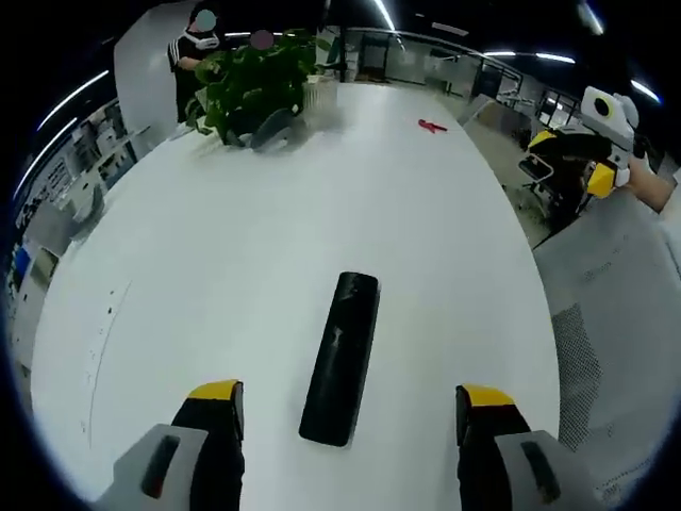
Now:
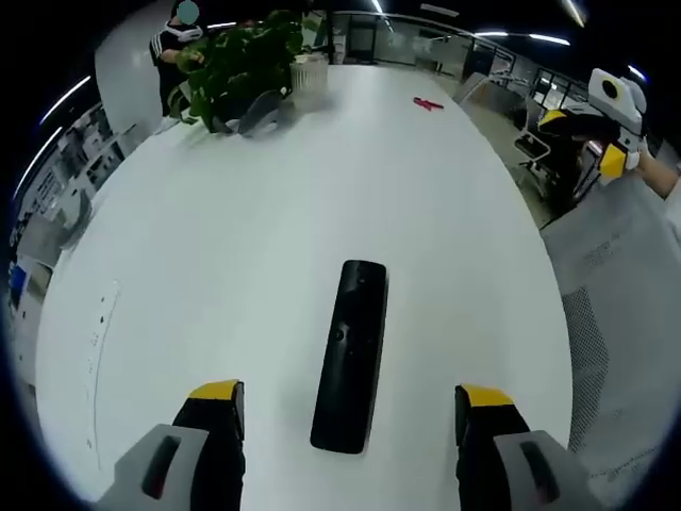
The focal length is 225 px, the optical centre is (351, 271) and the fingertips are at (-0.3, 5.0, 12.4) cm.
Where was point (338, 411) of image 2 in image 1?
[327, 406]
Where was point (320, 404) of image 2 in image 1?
[311, 399]
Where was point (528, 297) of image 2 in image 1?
[516, 310]
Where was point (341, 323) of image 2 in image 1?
[334, 327]
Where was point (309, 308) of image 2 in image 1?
[306, 313]
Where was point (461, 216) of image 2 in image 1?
[453, 234]
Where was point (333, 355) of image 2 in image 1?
[326, 356]
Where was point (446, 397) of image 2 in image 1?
[443, 397]
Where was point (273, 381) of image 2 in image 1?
[270, 377]
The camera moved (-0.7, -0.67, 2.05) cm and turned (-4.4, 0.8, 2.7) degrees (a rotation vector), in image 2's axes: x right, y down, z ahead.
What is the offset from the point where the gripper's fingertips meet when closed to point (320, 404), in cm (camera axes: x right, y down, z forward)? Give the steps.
Match in image 1: (311, 399)
Lens distortion: significant, but it mostly cancels in the depth
Without the rotation = (311, 399) rotated by (4.4, -0.8, -2.7) degrees = (315, 379)
Parallax in y = 379 − 404 = -25 px
Pixels from centre = 379 − 271 = 108 px
Depth = (focal length × move down − pixels from centre × move ahead) ÷ parallax = (225 × (-0.67) − 108 × 2.05) ÷ (-25) = (-150.75 − 221.4) ÷ (-25) = -372.15 ÷ (-25) = 14.9 cm
Right of the camera ≈ -2.4 cm
Down from the camera ≈ 10.1 cm
Offset = (right, down, depth) − fingertips = (-2.4, 10.1, 14.9) − (-0.3, 5.0, 12.4) = (-2.1, 5.1, 2.5) cm
Would the fingertips close on that exact spot? no
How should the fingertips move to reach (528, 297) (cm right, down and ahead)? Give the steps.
Match in image 1: (516, 310)
Lens distortion: too large to triangulate
Depth ≈ 19.7 cm
Right of the camera ≈ 20.2 cm
Down from the camera ≈ 2.9 cm
Offset = (right, down, depth) − fingertips = (20.2, 2.9, 19.7) − (-0.3, 5.0, 12.4) = (20.5, -2.1, 7.3) cm
Would the fingertips close on that exact spot? no
